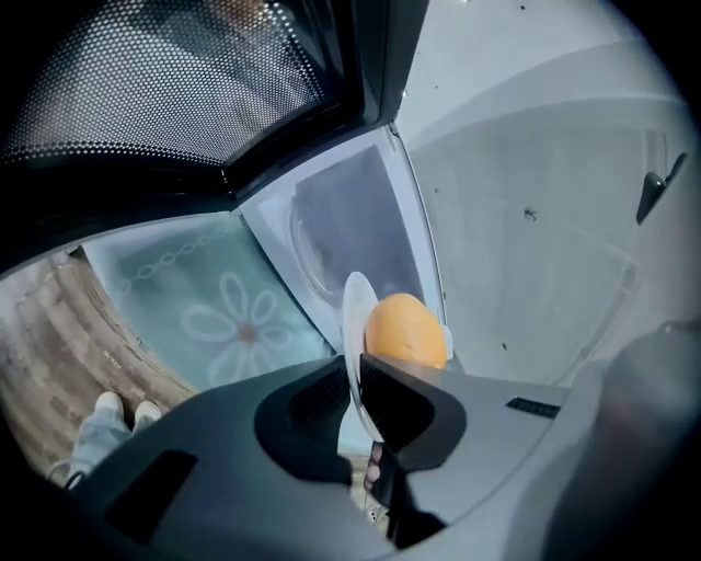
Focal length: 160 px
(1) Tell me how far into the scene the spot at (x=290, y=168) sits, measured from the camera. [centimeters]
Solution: 16.8
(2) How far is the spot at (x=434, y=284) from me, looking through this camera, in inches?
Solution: 9.8
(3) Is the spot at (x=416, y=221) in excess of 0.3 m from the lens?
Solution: No
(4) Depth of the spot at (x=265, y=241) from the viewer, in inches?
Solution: 9.0
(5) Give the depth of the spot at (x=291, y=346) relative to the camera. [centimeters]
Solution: 24.4
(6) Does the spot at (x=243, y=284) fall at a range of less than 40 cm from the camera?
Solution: Yes
